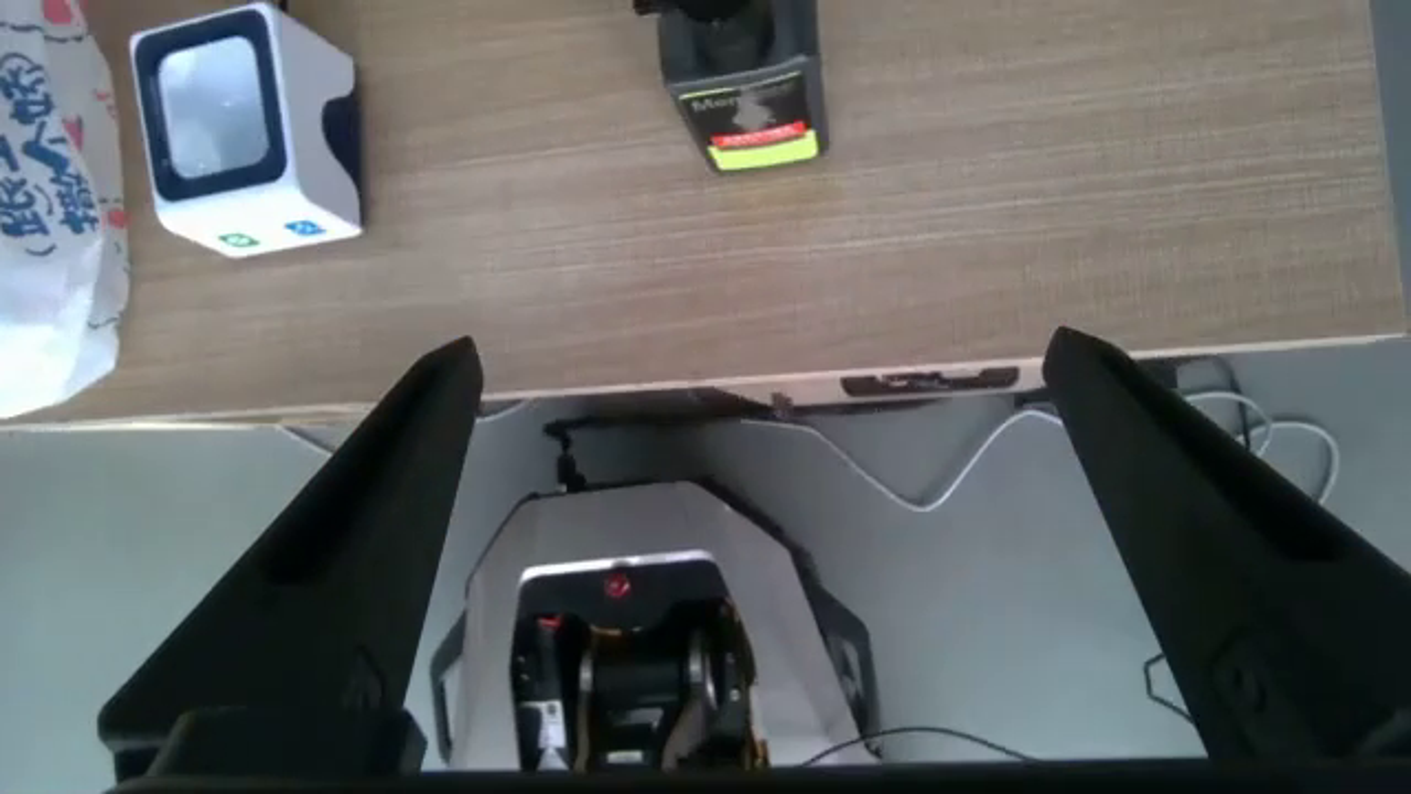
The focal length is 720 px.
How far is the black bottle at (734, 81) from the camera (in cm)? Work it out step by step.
Actual size ≈ 6.5 cm
Endpoints: (667, 88), (821, 74)
Size in pixels = √((821 − 667)² + (88 − 74)²) = 155 px
Depth = focal length × actual size ÷ size in pixels = 720 × 6.5 ÷ 155 = 30.2 cm
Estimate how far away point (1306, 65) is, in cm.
35.3
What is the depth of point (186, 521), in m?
1.247
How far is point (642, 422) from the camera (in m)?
1.106
